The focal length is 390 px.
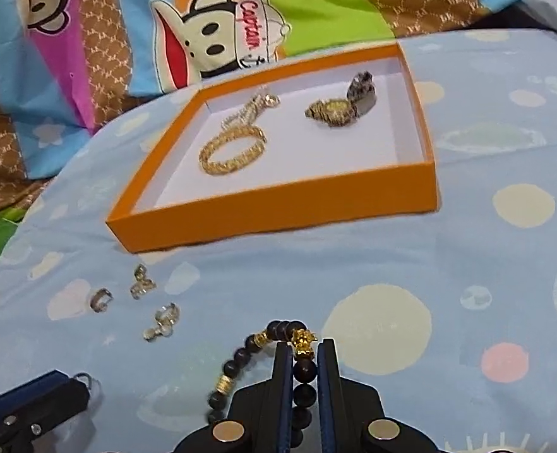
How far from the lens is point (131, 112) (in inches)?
21.17

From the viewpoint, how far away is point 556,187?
0.178 m

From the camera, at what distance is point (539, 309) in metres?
0.136

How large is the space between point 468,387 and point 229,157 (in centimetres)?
25.0

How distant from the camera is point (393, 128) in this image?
269 millimetres

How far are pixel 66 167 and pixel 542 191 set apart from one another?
0.533 metres

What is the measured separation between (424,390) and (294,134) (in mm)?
229

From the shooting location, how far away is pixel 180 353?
0.189 m

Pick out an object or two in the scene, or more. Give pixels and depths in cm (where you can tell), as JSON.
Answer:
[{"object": "orange tray", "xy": [279, 206], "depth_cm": 21.3}, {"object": "gold bracelet", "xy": [233, 153]}]

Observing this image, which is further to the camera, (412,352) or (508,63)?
(508,63)

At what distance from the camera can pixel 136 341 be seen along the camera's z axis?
0.207 m

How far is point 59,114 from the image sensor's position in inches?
25.27

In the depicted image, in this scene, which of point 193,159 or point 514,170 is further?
point 193,159

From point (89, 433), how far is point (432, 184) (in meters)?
0.223

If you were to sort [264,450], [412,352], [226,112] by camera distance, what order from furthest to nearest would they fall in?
1. [226,112]
2. [412,352]
3. [264,450]

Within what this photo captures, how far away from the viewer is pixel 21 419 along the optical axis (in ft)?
0.437

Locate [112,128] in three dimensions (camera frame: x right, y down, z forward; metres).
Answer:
(-0.238, -0.143, 0.515)

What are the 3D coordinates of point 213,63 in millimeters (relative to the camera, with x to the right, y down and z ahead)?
(-99, -242, 541)
